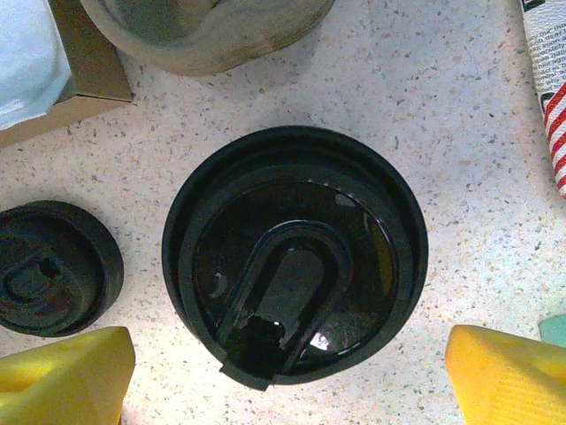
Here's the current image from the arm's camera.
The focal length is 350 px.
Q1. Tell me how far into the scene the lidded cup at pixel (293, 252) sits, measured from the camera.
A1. About 10.1 cm.

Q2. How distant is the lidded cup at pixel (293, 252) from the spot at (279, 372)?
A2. About 5.1 cm.

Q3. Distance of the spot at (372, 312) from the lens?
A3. About 11.3 cm.

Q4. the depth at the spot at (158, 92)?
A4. About 20.6 cm.

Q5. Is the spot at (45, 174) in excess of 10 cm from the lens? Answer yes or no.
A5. Yes.

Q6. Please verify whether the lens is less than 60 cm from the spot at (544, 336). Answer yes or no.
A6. Yes.

